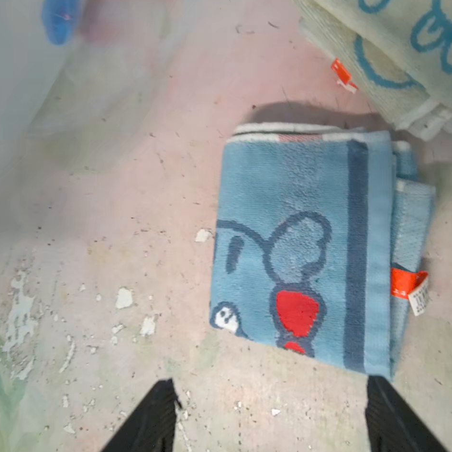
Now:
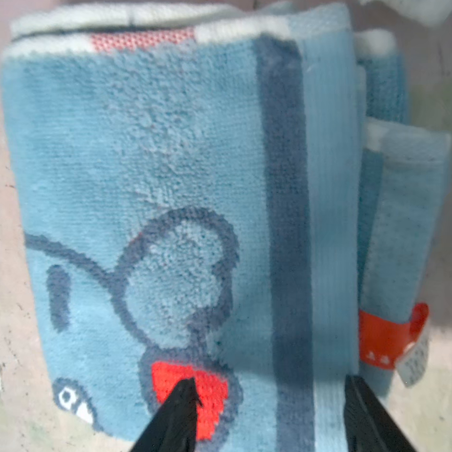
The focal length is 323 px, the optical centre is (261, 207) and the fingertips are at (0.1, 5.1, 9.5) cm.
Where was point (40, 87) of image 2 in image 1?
[252, 153]
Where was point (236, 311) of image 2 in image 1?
[327, 265]
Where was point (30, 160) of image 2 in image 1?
[237, 184]
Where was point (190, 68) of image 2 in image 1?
[318, 150]
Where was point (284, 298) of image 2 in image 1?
[353, 258]
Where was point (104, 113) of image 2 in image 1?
[279, 165]
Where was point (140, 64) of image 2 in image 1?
[297, 147]
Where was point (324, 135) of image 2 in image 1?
[376, 182]
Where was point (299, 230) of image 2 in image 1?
[362, 225]
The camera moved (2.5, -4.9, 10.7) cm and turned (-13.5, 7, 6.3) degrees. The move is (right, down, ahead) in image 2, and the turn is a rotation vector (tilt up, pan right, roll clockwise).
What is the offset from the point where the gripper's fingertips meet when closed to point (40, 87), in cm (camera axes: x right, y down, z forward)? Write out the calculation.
Same point in image 1: (252, 153)
Lens distortion: small
With the camera's turn undone = (252, 153) rotated by (13.5, -7, -6.3) degrees = (199, 73)
Disparity in x = 199 - 40 = 159 px
Pixels from centre = 199 - 261 = -62 px
Depth = (focal length * move right - pixels from centre * move ahead) / disparity = (323 * 2.5 - (-62) * 10.7) / 159 = (807.5 - (-663.4)) / 159 = 1470.9 / 159 = 9.3 cm
Right of the camera: about -6.4 cm
Down from the camera: about -3.2 cm
Offset = (right, down, depth) - fingertips = (-6.4, -3.2, 9.3) - (0.1, 5.1, 9.5) = (-6.5, -8.3, -0.2) cm
Is that point where the fingertips would close? no
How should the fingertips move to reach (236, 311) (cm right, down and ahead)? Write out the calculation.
Same point in image 1: (327, 265)
Lens distortion: small
With the camera's turn undone = (327, 265) rotated by (13.5, -7, -6.3) degrees = (288, 183)
Disparity in y = 183 - 311 = -128 px
Pixels from centre = 183 - 207 = -24 px
Depth = (focal length * move down - pixels from centre * move ahead) / disparity = (323 * (-4.9) - (-24) * 10.7) / (-128) = (-1582.7 - (-256.8)) / (-128) = -1325.9 / (-128) = 10.4 cm
Right of the camera: about -0.8 cm
Down from the camera: about 3.1 cm
Offset = (right, down, depth) - fingertips = (-0.8, 3.1, 10.4) - (0.1, 5.1, 9.5) = (-0.9, -2.0, 0.9) cm
Is that point where the fingertips would close? no
